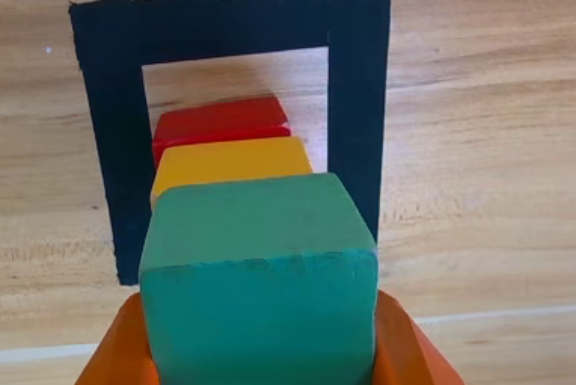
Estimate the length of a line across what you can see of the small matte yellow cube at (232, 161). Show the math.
Actual size: about 4.1 cm
Opposite edges: (155, 178), (304, 146)
Size in the image = sqrt((304 - 155)^2 + (178 - 146)^2) = 152 px
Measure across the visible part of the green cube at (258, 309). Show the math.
Actual size: about 3.9 cm
Opposite edges: (144, 318), (374, 300)
Size in the image = sqrt((374 - 144)^2 + (318 - 300)^2) = 231 px
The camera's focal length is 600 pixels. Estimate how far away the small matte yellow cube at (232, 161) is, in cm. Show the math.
Distance from the camera = focal length * actual size / size in the image = 600 * 4.1 / 152 = 16.2 cm
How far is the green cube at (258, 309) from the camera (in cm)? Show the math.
Distance from the camera = focal length * actual size / size in the image = 600 * 3.9 / 231 = 10.1 cm
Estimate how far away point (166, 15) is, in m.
0.19
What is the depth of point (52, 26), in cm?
19.1
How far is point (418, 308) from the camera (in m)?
0.24
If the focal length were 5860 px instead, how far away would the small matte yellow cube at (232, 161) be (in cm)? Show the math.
Distance from the camera = focal length * actual size / size in the image = 5860 * 4.1 / 152 = 158.1 cm
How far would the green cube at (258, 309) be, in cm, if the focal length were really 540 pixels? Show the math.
Distance from the camera = focal length * actual size / size in the image = 540 * 3.9 / 231 = 9.1 cm
